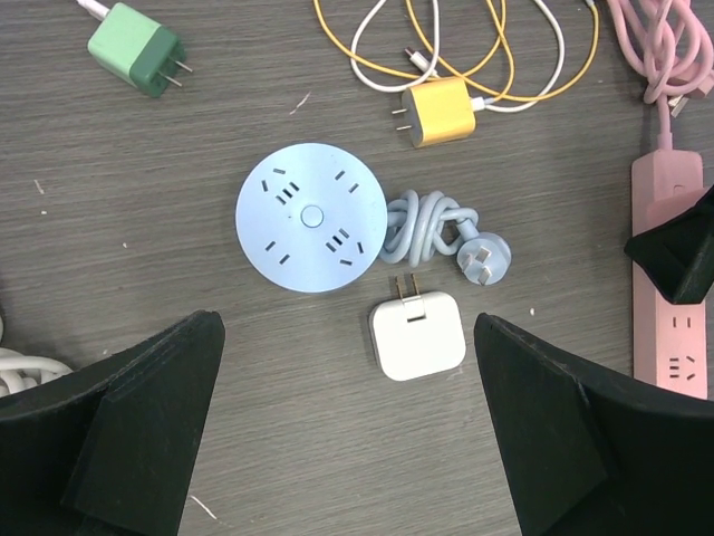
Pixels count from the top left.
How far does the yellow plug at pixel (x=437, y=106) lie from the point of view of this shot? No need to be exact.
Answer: 312 millimeters.
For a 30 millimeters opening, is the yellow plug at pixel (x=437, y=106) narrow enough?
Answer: No.
